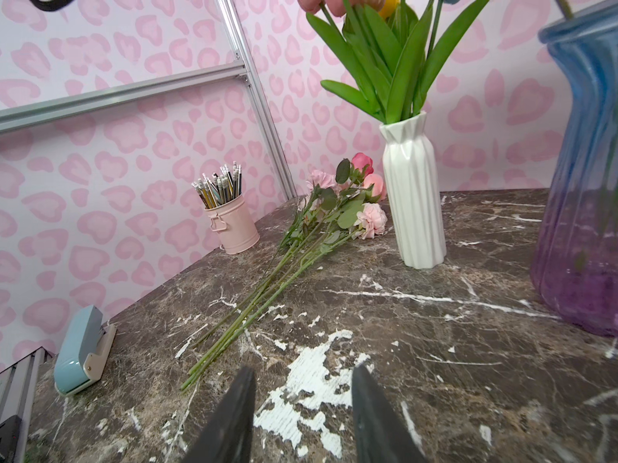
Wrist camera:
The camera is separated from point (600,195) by 18.8 cm.
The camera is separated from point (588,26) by 15.5 cm.
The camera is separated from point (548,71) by 40.1 cm.
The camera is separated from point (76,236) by 55.2 cm.
